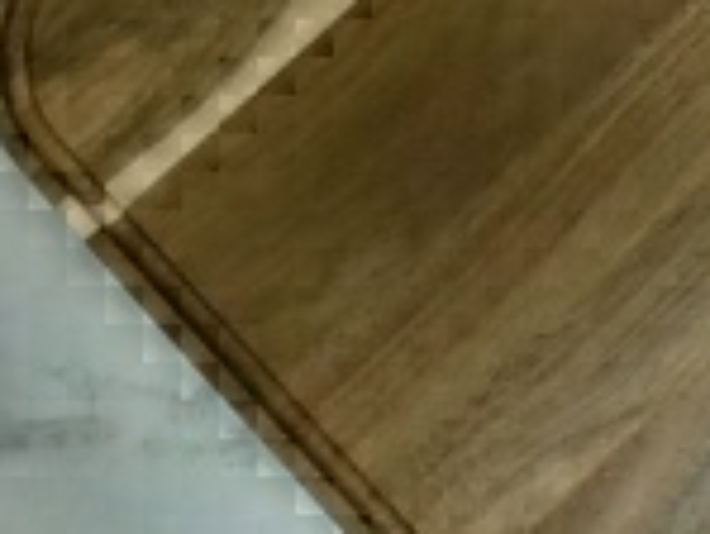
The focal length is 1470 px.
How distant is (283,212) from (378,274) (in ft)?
0.12

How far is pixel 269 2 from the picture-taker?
0.48 meters

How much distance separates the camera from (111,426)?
1.597 feet

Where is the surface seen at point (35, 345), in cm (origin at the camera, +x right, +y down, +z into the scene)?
(-10.0, 2.5, 49.5)

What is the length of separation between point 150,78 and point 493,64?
0.362ft

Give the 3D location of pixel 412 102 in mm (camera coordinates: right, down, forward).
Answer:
(18, -51, 462)

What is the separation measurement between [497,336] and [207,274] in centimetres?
9.4

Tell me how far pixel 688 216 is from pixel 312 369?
0.12 m

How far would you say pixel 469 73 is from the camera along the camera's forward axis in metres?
0.46

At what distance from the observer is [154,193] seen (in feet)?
1.58

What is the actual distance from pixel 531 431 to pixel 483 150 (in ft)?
0.29

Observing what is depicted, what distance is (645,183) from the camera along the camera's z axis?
443mm

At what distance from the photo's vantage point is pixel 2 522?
1.613ft

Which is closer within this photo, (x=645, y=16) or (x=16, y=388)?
(x=645, y=16)

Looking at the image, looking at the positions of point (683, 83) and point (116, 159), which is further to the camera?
point (116, 159)

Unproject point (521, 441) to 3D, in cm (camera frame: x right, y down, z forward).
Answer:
(5.0, 5.3, 44.3)

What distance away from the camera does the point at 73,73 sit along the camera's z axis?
49.2 cm

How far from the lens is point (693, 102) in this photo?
1.451ft

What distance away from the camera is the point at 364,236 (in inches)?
18.15

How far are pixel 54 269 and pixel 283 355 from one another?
0.277 ft
